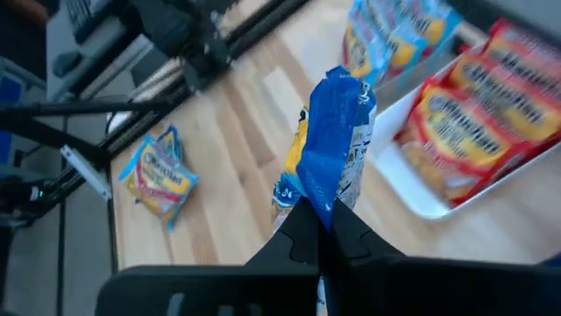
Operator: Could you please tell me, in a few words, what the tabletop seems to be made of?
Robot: Light brown wood
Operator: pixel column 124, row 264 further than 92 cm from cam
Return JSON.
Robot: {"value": false}
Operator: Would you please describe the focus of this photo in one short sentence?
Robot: The photo is rather blurry, especially in the background.
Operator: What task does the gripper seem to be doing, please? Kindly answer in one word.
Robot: Grasping
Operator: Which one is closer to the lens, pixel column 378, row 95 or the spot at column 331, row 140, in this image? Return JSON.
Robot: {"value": "spot at column 331, row 140"}
